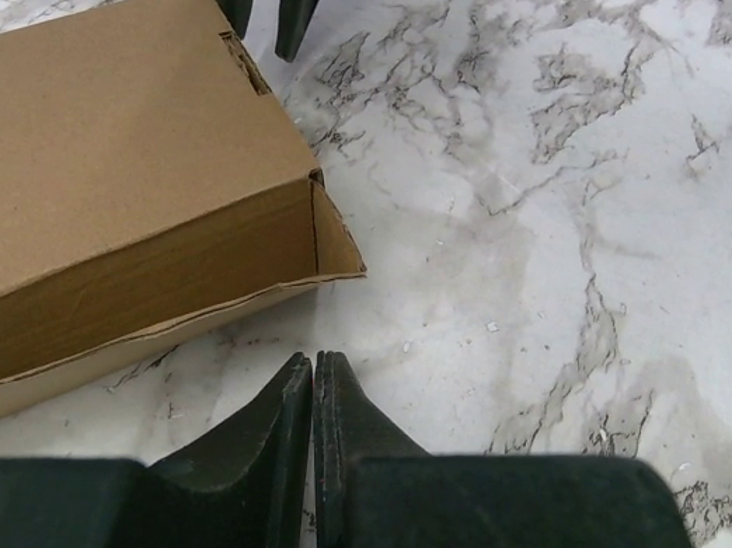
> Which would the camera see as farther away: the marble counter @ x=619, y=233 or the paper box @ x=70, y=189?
The marble counter.
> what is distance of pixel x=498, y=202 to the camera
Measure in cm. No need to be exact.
20 centimetres.
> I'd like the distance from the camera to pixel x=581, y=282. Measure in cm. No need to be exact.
19 centimetres.
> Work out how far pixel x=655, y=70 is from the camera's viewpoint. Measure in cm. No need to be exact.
24 centimetres.
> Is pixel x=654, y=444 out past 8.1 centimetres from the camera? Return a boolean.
True
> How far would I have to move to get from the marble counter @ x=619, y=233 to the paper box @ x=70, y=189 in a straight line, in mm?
173 millimetres.
